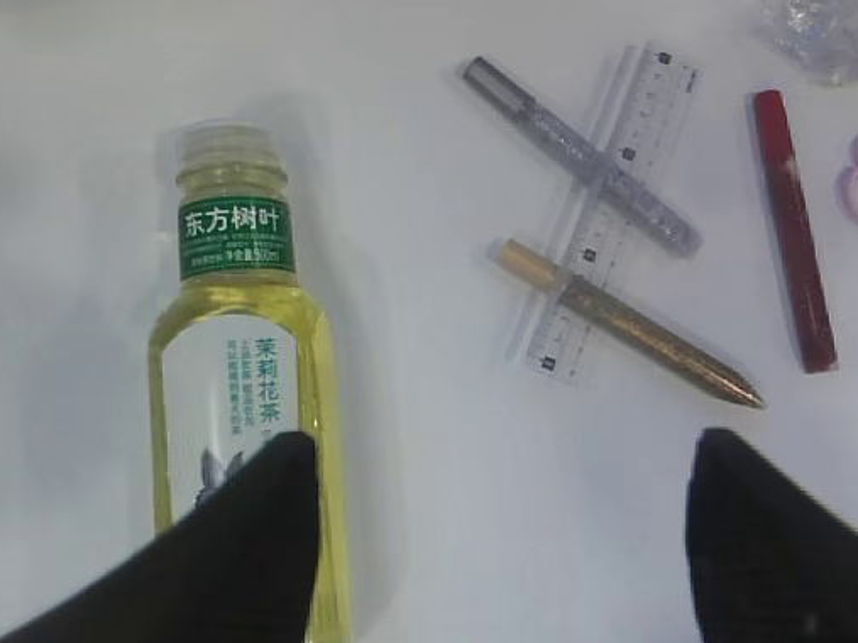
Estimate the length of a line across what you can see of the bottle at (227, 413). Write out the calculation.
Real span ≈ 6.1 cm
Edge pixels: (153, 418), (335, 408)
Span in pixels = sqrt((335 - 153)^2 + (418 - 408)^2) = 182 px
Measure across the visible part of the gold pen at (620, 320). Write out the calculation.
Real span ≈ 13.2 cm
Edge pixels: (500, 247), (763, 407)
Span in pixels = sqrt((763 - 500)^2 + (407 - 247)^2) = 308 px
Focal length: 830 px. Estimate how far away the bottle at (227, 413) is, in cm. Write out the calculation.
Depth = focal length * real span / span in pixels = 830 * 6.1 / 182 = 27.8 cm
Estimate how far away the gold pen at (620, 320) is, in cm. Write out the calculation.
Depth = focal length * real span / span in pixels = 830 * 13.2 / 308 = 35.6 cm
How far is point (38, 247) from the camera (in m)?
0.34
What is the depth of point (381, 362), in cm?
34.7
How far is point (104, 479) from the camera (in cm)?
32.2
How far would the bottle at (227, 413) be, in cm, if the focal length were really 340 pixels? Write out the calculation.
Depth = focal length * real span / span in pixels = 340 * 6.1 / 182 = 11.4 cm
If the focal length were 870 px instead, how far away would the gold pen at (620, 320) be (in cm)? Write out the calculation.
Depth = focal length * real span / span in pixels = 870 * 13.2 / 308 = 37.3 cm
